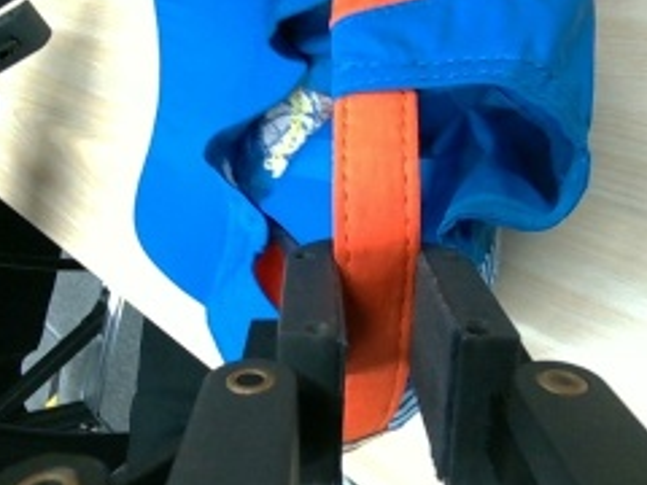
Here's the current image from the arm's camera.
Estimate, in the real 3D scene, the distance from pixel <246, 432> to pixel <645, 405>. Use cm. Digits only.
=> 14.8
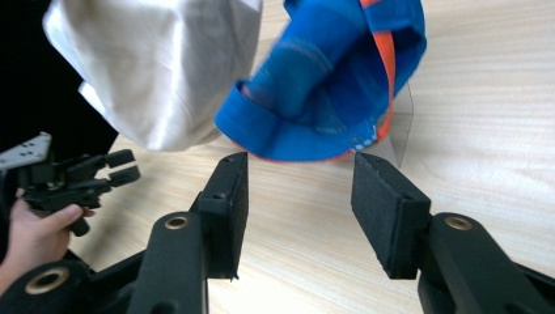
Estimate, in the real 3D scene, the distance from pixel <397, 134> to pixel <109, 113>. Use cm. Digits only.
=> 27.2
